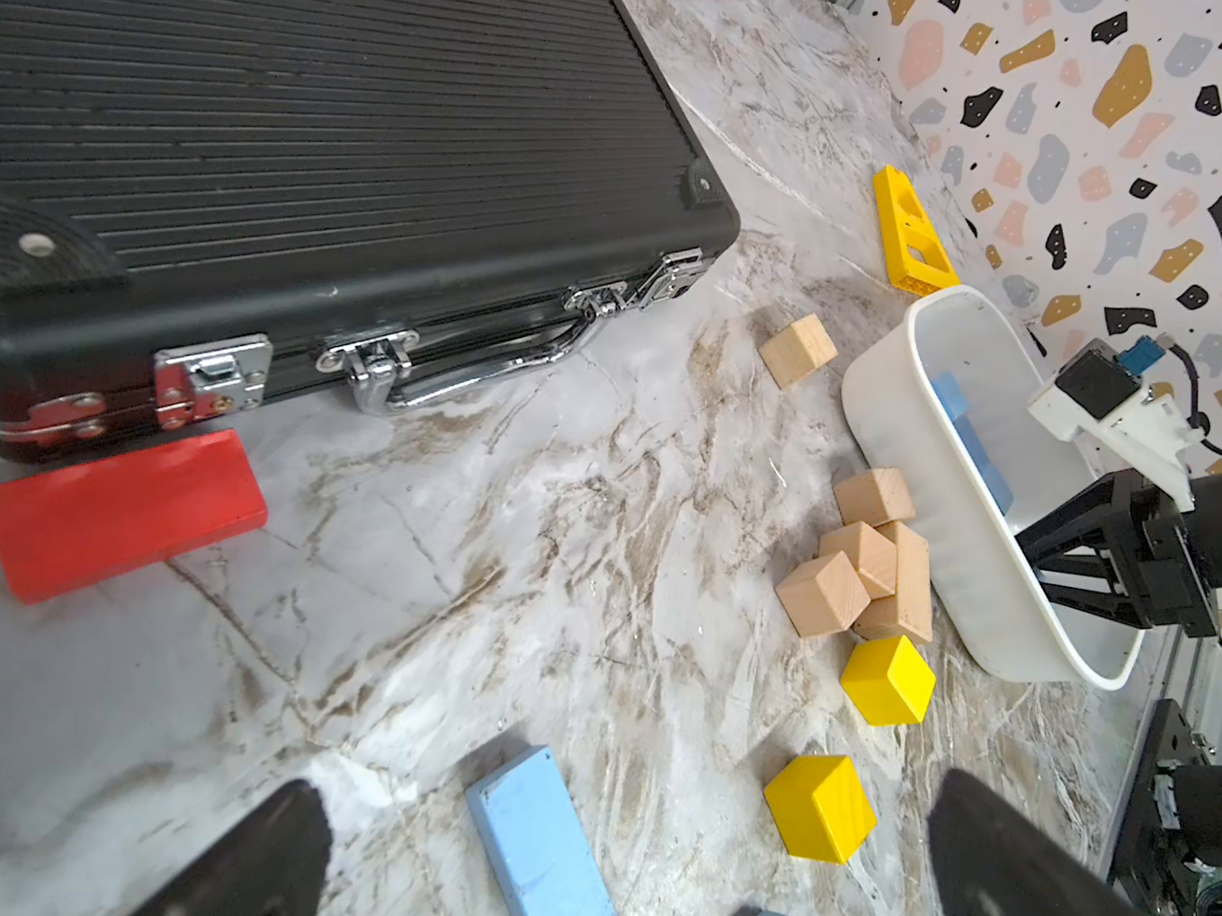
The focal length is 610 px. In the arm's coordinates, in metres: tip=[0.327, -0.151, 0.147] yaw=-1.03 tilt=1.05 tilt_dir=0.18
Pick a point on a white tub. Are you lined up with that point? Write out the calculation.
White tub: pixel (1030, 640)
Going straight down, the gripper lands at: (409, 803)
Error right in the image: about 0.328 m
Error up in the image: about 0.076 m
Image right, in the arm's axes = (cos(yaw), sin(yaw)) = (cos(-1.03), sin(-1.03)) = (0.515, -0.857)
Image up, in the arm's axes = (-sin(yaw), cos(yaw)) = (0.857, 0.515)
Move = error right * image right + error up * image up = 0.328 * (0.515, -0.857) + 0.076 * (0.857, 0.515) = (0.234, -0.242) m
Target = tip + move = (0.327, -0.151) + (0.234, -0.242) = (0.561, -0.393) m
Distance to move = sqrt(0.234^2 + (-0.242)^2) = 0.337 m
Lined up (within 0.02 m)? 0.337 >= 0.02, so no
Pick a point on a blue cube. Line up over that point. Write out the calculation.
Blue cube: pixel (521, 805)
Going straight down, the gripper lands at: (409, 803)
Error right in the image: about 0.033 m
Error up in the image: about -0.001 m
Image right, in the arm's axes = (cos(yaw), sin(yaw)) = (cos(-1.03), sin(-1.03)) = (0.515, -0.857)
Image up, in the arm's axes = (-sin(yaw), cos(yaw)) = (0.857, 0.515)
Move = error right * image right + error up * image up = 0.033 * (0.515, -0.857) + (-0.001) * (0.857, 0.515) = (0.016, -0.029) m
Target = tip + move = (0.327, -0.151) + (0.016, -0.029) = (0.343, -0.180) m
Distance to move = sqrt(0.016^2 + (-0.029)^2) = 0.033 m
Lined up before the move (within 0.02 m)? 0.033 >= 0.02, so no
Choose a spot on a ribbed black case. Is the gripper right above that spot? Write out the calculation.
Ribbed black case: pixel (311, 120)
Going straight down, the gripper lands at: (409, 803)
Error right in the image: about -0.077 m
Error up in the image: about 0.180 m
Image right, in the arm's axes = (cos(yaw), sin(yaw)) = (cos(-1.03), sin(-1.03)) = (0.515, -0.857)
Image up, in the arm's axes = (-sin(yaw), cos(yaw)) = (0.857, 0.515)
Move = error right * image right + error up * image up = -0.077 * (0.515, -0.857) + 0.180 * (0.857, 0.515) = (0.115, 0.159) m
Target = tip + move = (0.327, -0.151) + (0.115, 0.159) = (0.442, 0.008) m
Distance to move = sqrt(0.115^2 + 0.159^2) = 0.196 m
Lined up (within 0.02 m)? 0.196 >= 0.02, so no
